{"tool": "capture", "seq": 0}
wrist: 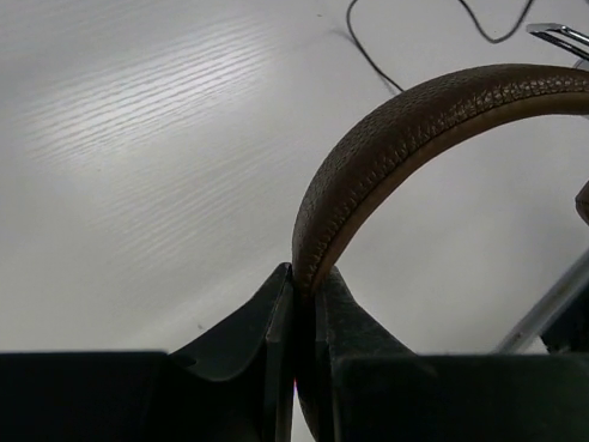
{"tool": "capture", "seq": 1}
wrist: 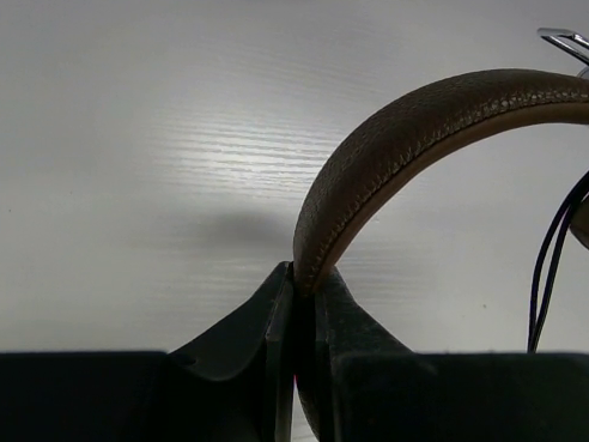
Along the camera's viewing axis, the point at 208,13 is 11.7 inches out.
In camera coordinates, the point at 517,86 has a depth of 4.6 inches.
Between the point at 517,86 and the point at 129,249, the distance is 9.0 inches.
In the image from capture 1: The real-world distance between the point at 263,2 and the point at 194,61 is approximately 2.5 inches.
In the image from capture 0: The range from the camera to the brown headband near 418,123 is 4.3 inches.
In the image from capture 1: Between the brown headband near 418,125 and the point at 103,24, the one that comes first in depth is the brown headband near 418,125.
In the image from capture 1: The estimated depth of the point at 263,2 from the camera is 12.1 inches.
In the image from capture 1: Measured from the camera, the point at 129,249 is 10.9 inches away.
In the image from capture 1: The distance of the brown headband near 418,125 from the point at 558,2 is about 14.7 inches.
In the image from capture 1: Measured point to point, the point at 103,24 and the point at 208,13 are 2.4 inches apart.
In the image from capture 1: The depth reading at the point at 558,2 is 15.2 inches.
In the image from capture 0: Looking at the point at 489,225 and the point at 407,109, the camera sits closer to the point at 407,109.
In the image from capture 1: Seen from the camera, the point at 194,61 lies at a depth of 11.5 inches.
